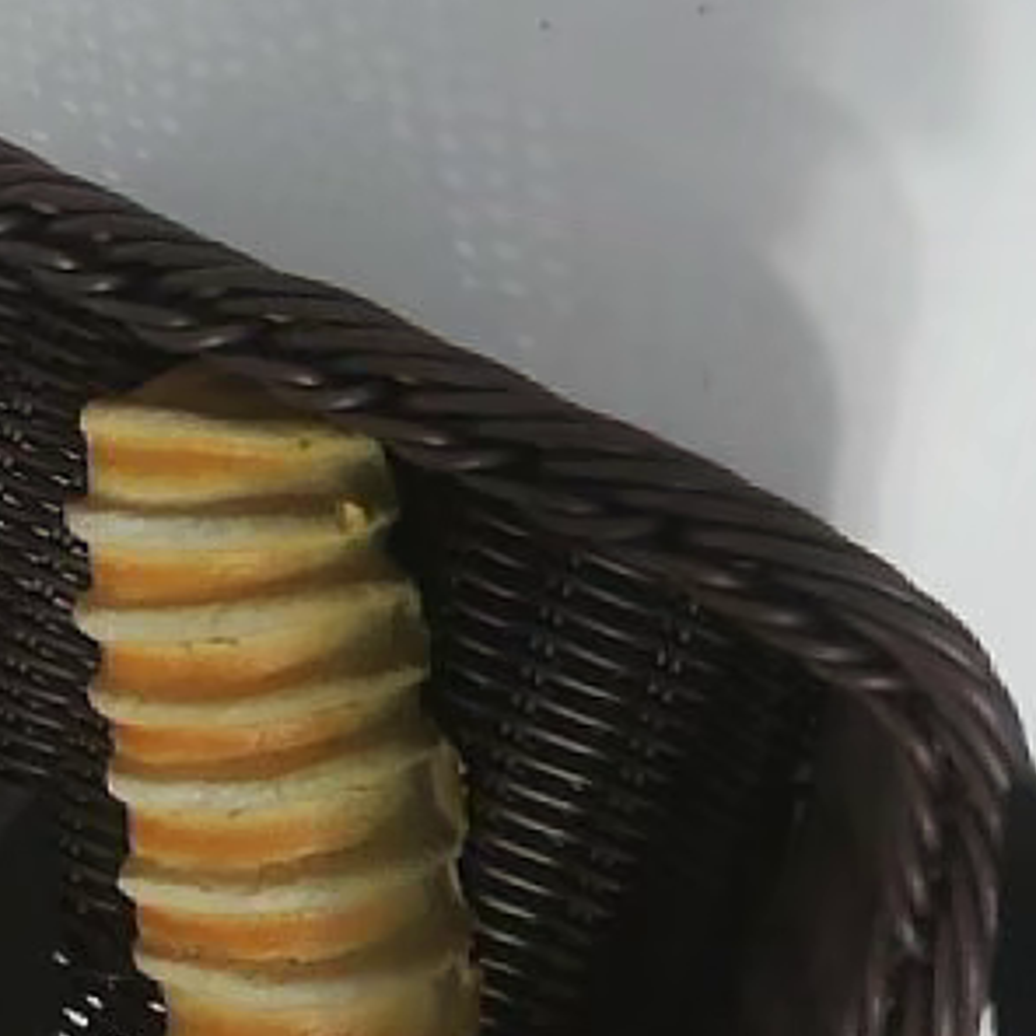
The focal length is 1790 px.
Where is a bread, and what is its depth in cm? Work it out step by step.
Position in the image: (288, 782)
Opposite edges: (121, 798), (445, 742)
Apparent size = √((445 − 121)² + (798 − 742)²) = 329 px
Actual size ≈ 5.5 cm
Distance from the camera = focal length × actual size / apparent size = 1790 × 5.5 / 329 = 29.9 cm
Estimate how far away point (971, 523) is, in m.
0.309
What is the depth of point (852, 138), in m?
0.316
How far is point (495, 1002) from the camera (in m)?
0.329
